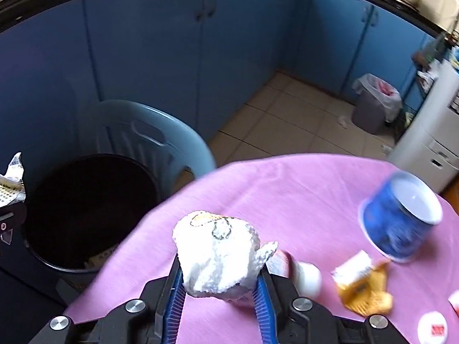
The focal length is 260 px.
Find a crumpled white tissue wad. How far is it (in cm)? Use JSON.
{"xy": [219, 256], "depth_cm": 10.0}
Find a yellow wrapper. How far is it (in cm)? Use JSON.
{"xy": [364, 283], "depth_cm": 19.0}
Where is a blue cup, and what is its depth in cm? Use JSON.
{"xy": [399, 222], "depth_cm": 19.5}
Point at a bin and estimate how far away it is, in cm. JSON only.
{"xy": [86, 218], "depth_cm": 47.2}
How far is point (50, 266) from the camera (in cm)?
26.5
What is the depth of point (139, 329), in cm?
6.9
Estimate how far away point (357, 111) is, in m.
1.395
